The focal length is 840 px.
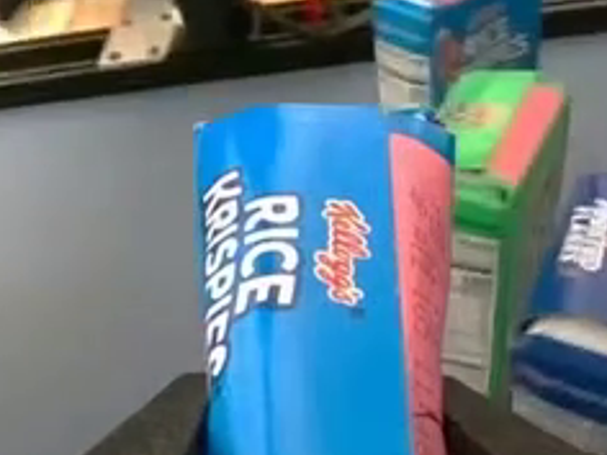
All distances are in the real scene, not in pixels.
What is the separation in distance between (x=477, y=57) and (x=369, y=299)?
0.325 meters

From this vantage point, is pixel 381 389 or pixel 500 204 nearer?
pixel 381 389

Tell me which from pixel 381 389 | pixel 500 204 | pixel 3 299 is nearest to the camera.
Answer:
pixel 381 389

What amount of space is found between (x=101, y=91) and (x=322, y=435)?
1.804 ft

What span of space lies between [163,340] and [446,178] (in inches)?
12.07

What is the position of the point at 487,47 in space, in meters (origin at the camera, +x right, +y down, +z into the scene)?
(0.085, -0.084, 0.402)

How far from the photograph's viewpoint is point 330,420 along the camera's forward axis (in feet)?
0.280

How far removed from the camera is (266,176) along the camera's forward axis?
10.7 centimetres

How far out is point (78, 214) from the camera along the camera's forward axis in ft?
1.618

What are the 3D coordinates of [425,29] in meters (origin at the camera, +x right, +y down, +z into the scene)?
(0.053, -0.087, 0.375)

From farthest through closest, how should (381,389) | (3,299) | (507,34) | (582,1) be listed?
(582,1) > (3,299) > (507,34) > (381,389)

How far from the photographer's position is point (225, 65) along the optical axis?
0.591 meters

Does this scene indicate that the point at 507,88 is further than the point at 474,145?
Yes

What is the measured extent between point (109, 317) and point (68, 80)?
0.802ft

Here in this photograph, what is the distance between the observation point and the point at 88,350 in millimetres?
405

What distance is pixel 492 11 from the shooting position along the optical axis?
1.290 feet

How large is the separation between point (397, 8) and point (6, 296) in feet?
0.831

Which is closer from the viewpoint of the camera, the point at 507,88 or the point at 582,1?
the point at 507,88

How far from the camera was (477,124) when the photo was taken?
29.1 cm

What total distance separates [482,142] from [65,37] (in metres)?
0.465

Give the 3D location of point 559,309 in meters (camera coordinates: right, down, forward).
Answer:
(0.066, 0.022, 0.221)

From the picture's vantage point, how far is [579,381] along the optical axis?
21.9cm

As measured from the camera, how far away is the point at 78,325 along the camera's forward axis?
1.377 ft
